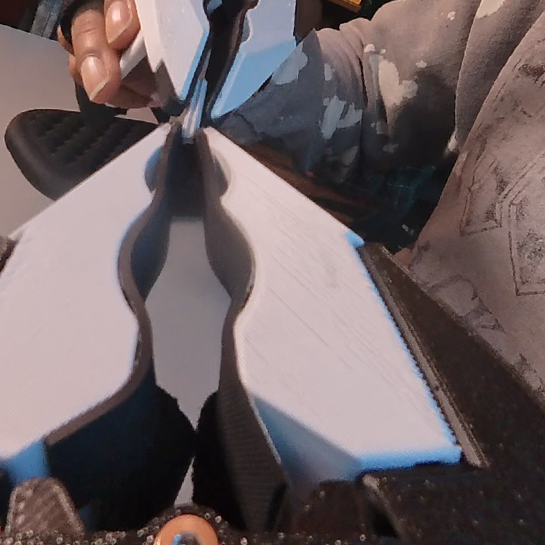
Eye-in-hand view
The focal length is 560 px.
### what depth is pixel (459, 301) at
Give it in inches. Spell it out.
Twelve inches.

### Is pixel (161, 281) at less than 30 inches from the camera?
Yes.

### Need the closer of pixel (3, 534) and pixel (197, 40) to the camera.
Pixel (3, 534).

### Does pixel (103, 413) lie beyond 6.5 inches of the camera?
No.

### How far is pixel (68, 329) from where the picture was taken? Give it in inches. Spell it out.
Three inches.

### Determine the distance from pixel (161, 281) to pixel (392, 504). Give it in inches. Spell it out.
Eleven inches.

